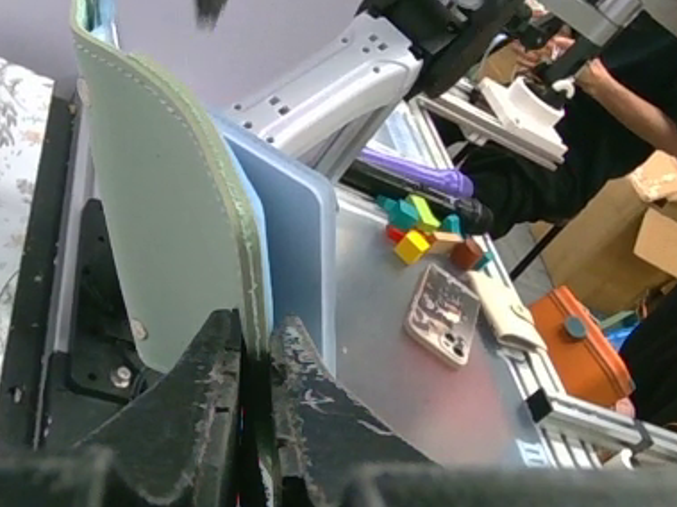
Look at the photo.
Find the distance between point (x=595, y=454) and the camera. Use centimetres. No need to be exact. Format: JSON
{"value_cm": 85}
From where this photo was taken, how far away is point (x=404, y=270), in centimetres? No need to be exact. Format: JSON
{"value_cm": 88}
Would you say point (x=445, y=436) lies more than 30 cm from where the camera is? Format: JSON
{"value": true}
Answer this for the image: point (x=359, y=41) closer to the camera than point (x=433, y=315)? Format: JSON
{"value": true}
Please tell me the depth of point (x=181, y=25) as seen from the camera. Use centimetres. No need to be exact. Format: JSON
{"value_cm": 78}
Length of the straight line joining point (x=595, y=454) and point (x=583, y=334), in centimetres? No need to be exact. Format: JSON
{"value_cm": 68}
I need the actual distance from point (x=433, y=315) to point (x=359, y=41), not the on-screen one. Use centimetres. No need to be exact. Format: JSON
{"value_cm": 35}
